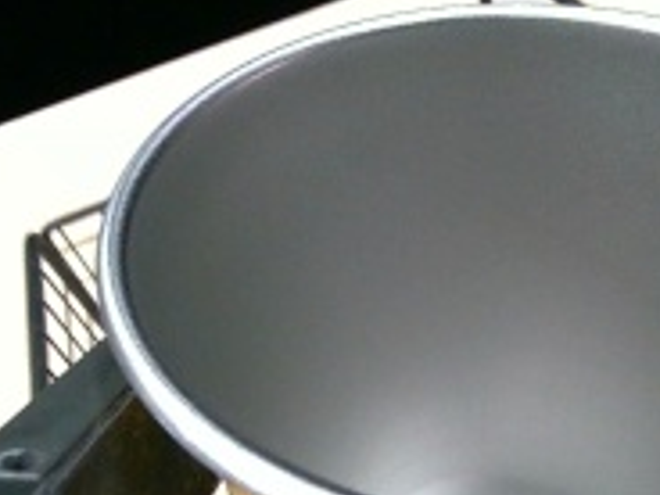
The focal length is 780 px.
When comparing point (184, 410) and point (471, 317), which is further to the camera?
point (471, 317)

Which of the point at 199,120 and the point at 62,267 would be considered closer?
the point at 199,120

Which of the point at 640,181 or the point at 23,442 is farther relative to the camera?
the point at 640,181

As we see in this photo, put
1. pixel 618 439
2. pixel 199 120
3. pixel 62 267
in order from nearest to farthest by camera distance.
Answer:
pixel 199 120, pixel 618 439, pixel 62 267

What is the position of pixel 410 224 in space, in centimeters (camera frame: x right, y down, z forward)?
(1.1, -0.3, 10.3)

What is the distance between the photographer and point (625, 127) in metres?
0.094

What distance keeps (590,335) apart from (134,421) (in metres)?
0.064

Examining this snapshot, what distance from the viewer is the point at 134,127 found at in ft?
1.393

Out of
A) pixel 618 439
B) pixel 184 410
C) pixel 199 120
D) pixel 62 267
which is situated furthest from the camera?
pixel 62 267

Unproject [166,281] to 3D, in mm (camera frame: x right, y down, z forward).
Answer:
(-15, 3, 76)

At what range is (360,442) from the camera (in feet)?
0.353

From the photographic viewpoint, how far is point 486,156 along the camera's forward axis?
0.333 ft

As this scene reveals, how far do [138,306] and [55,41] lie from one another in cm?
67.9

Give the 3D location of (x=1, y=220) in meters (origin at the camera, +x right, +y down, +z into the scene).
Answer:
(-0.153, -0.012, 0.392)

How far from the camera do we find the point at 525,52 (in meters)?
0.095

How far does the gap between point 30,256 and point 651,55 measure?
178 mm

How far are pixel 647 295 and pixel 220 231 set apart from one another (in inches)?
2.16

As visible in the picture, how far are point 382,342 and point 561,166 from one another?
3.4cm

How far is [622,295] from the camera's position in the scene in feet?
0.328

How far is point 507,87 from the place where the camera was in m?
0.098

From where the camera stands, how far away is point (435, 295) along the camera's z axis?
0.356 feet

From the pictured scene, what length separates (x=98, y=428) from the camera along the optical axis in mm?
67
